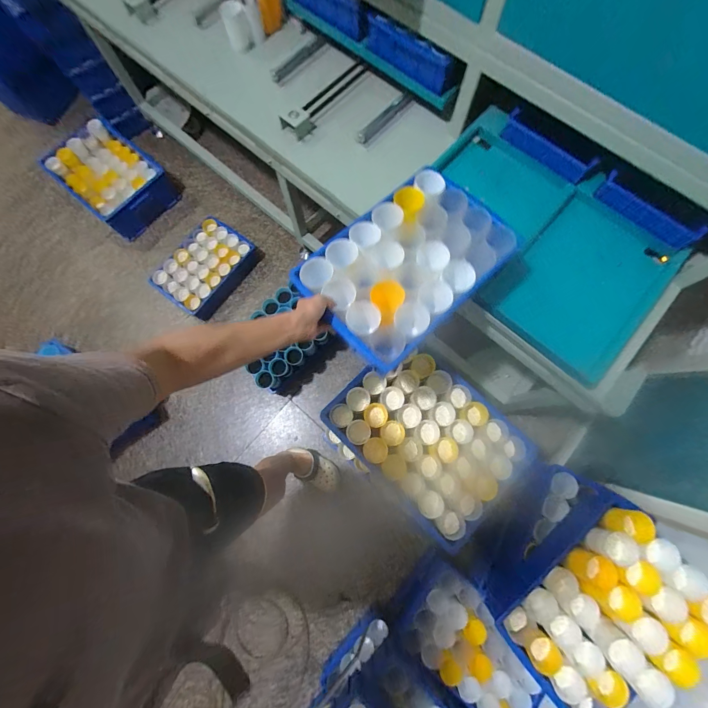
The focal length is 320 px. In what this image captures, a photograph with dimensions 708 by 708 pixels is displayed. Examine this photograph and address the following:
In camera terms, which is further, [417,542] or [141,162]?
[141,162]

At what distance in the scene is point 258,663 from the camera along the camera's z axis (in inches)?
43.55

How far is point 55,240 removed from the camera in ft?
5.916

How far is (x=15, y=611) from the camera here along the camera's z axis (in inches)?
6.93

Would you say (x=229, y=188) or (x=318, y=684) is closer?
(x=318, y=684)

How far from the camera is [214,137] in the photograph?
66.27 inches

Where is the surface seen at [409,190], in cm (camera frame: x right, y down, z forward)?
(11.6, -34.4, 67.6)

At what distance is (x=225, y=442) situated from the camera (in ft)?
4.436

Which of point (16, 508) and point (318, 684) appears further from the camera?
point (318, 684)

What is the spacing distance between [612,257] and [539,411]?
2.150ft

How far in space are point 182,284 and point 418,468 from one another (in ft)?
4.097

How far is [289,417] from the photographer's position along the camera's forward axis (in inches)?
52.02

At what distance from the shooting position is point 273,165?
39.43 inches

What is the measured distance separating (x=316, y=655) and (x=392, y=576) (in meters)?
0.357

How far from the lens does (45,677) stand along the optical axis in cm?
17.7

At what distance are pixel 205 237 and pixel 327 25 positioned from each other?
1.025 m

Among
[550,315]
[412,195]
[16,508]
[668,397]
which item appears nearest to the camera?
[16,508]

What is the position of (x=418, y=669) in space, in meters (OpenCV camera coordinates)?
(0.172, 0.847, 0.866)

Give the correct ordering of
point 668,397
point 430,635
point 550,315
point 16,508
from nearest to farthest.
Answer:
1. point 16,508
2. point 550,315
3. point 430,635
4. point 668,397

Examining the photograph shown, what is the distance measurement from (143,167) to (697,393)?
262.3cm

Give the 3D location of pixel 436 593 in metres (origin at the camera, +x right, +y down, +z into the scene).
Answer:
(0.253, 0.734, 0.987)

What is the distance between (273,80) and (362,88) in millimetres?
316

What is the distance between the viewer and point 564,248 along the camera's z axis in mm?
838
